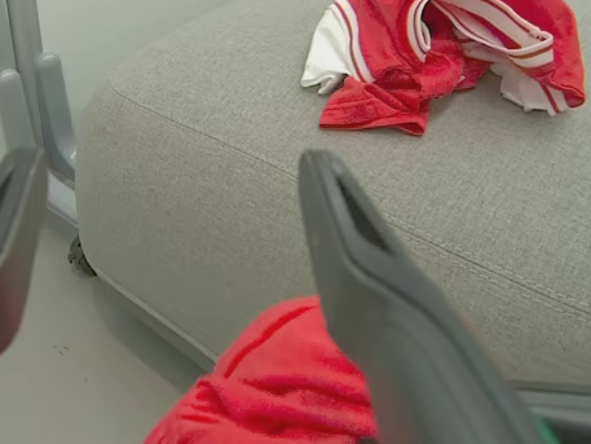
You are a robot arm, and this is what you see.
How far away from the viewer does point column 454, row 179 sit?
The camera is 47.1 centimeters from point column 454, row 179.
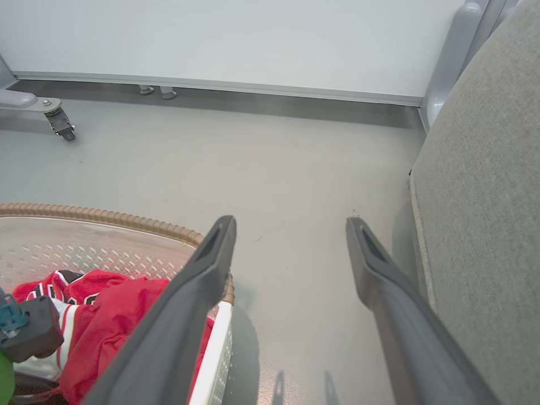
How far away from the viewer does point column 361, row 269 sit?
The camera is 8.7 centimeters from point column 361, row 269.
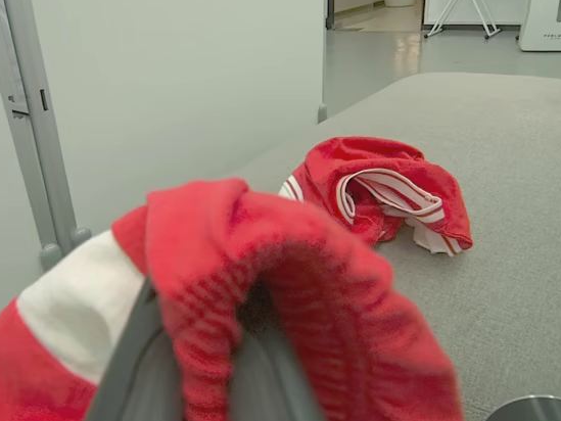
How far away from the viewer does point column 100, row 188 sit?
The camera is 88.7 centimeters from point column 100, row 188.
